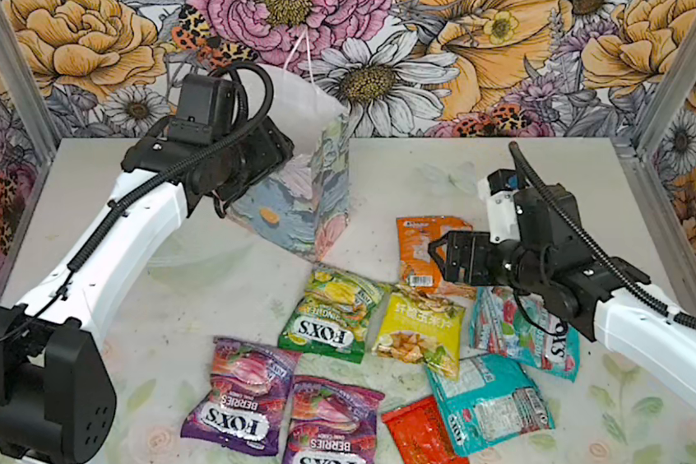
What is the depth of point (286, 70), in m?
0.97
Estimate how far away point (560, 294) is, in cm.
62.9
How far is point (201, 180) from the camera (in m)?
0.62
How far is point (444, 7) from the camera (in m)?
1.05
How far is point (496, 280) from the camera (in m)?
0.77
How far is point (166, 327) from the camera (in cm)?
99.2
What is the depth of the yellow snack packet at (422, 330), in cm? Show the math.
Real size: about 12.3 cm
Edges: (383, 316), (461, 344)
Apparent size = sqrt((461 - 383)^2 + (344 - 316)^2) = 83 px
Focal length: about 630 px
Distance from the camera = focal length * real size / apparent size = 630 * 12.3 / 83 = 93.4 cm
